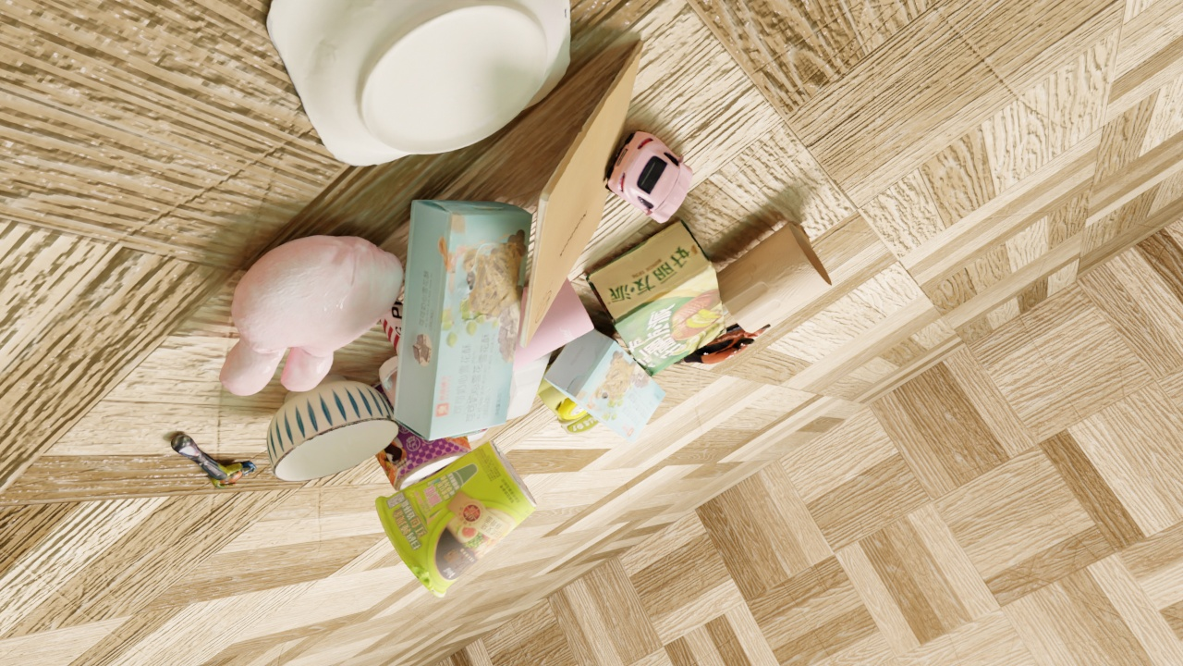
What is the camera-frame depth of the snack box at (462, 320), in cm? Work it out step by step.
Edge pixels: (473, 201), (448, 436)
Actual size across the line of sight ≈ 17.6 cm
Apparent size = √((473 - 448)² + (436 - 201)²) = 236 px
Focal length ≈ 850 px
Distance from the camera = focal length × actual size / apparent size = 850 × 17.6 / 236 = 63.4 cm
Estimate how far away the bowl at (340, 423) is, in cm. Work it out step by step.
Edge pixels: (267, 451), (391, 407)
Actual size across the line of sight ≈ 11.9 cm
Apparent size = √((391 - 267)² + (451 - 407)²) = 132 px
Distance from the camera = focal length × actual size / apparent size = 850 × 11.9 / 132 = 76.6 cm
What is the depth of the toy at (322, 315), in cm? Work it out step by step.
Edge pixels: (366, 239), (223, 387)
Actual size across the line of sight ≈ 14.8 cm
Apparent size = √((366 - 223)² + (387 - 239)²) = 206 px
Distance from the camera = focal length × actual size / apparent size = 850 × 14.8 / 206 = 61.1 cm
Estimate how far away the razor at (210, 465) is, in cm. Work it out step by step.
Edge pixels: (170, 435), (253, 471)
Actual size across the line of sight ≈ 8.5 cm
Apparent size = √((253 - 170)² + (471 - 435)²) = 90 px
Distance from the camera = focal length × actual size / apparent size = 850 × 8.5 / 90 = 80.3 cm
